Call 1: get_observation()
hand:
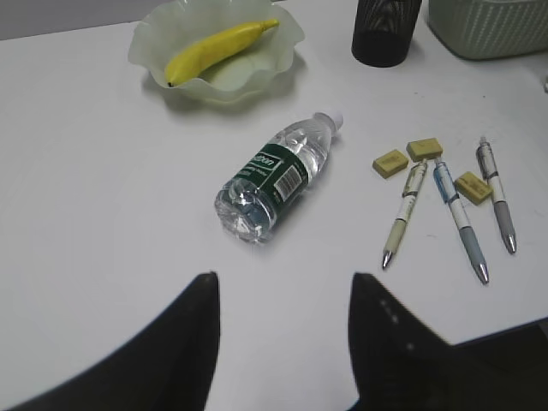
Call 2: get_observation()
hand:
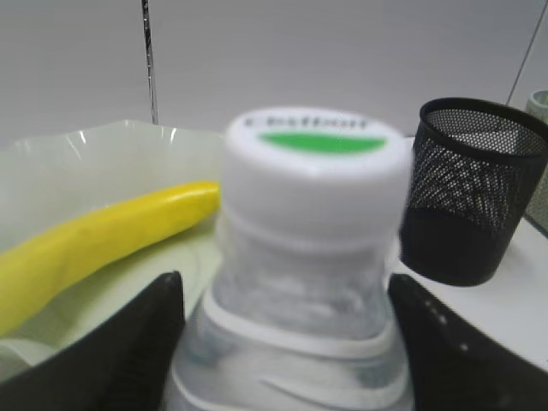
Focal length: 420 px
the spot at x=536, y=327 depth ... 25.6 centimeters
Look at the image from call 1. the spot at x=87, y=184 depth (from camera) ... 44.7 centimeters
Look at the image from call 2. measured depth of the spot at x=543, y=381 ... 6.9 centimeters
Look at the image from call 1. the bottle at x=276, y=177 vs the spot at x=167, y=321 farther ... the bottle at x=276, y=177
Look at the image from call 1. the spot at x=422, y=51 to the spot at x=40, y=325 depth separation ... 24.0 centimeters
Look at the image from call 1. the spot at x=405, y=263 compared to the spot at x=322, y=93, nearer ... the spot at x=405, y=263
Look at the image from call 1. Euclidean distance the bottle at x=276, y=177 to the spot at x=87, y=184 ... 21.0 centimeters
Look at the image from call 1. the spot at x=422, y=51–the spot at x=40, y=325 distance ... 55.9 centimeters
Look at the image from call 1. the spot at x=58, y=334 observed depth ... 34.8 centimeters
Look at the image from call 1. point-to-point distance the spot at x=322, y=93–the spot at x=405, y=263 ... 25.0 centimeters
